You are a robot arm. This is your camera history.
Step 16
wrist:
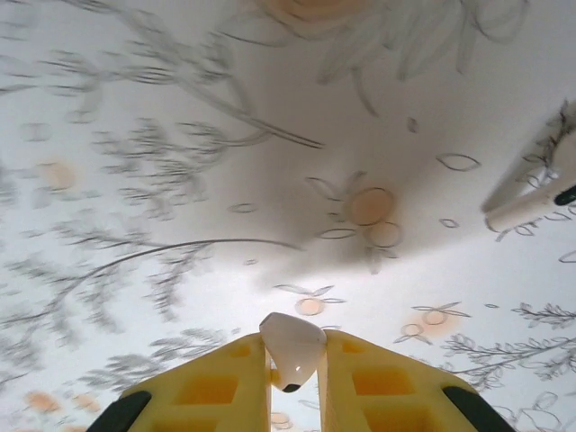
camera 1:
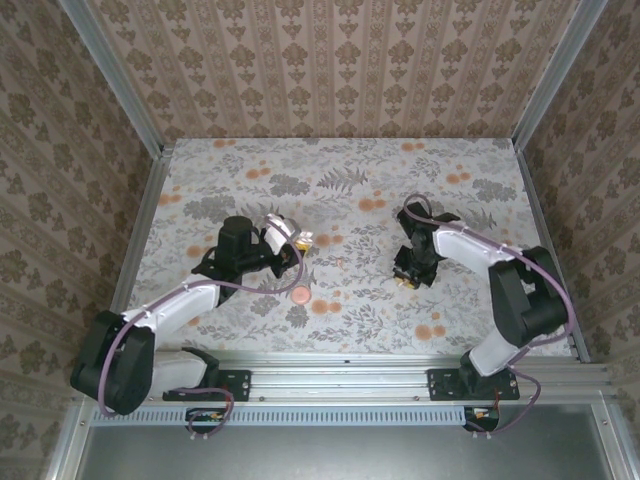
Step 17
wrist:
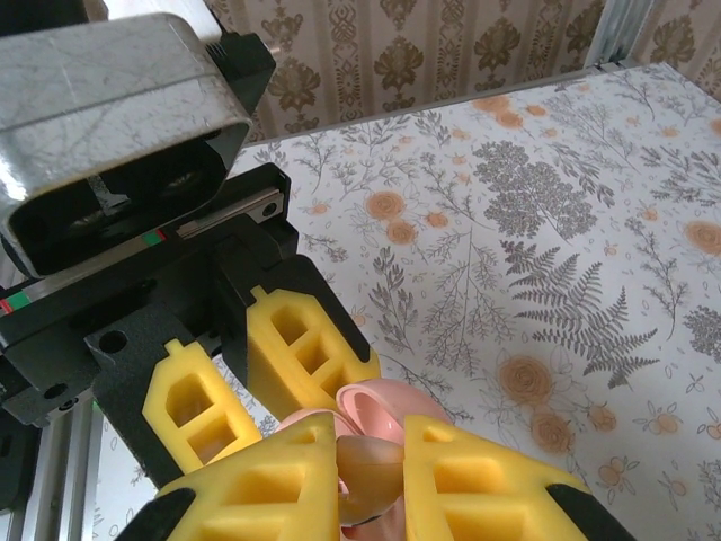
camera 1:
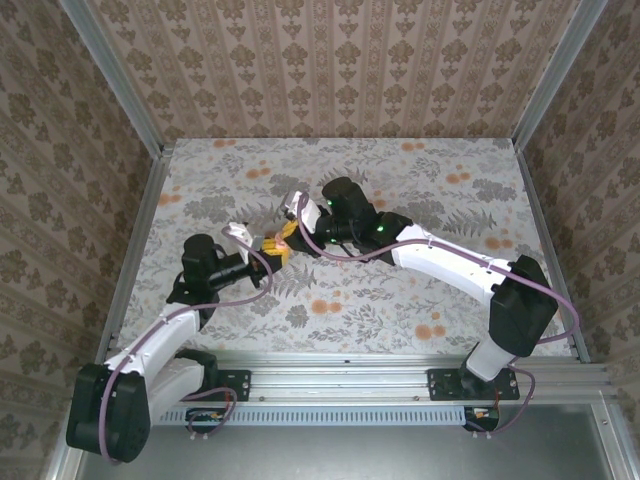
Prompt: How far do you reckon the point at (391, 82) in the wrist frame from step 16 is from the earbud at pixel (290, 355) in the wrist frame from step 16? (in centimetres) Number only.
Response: 6.5

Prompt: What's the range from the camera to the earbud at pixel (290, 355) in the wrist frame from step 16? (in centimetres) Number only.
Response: 7.8

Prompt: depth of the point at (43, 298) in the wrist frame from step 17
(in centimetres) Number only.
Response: 10.4

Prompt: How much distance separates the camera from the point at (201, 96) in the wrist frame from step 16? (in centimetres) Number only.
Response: 8.6

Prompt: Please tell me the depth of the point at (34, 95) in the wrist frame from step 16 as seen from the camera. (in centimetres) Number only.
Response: 9.2

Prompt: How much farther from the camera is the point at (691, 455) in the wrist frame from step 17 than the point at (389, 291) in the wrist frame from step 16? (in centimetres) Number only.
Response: 18.7

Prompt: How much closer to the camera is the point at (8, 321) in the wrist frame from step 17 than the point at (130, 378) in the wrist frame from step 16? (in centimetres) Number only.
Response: 5.8

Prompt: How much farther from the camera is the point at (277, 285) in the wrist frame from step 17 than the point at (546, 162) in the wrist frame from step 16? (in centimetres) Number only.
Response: 4.5

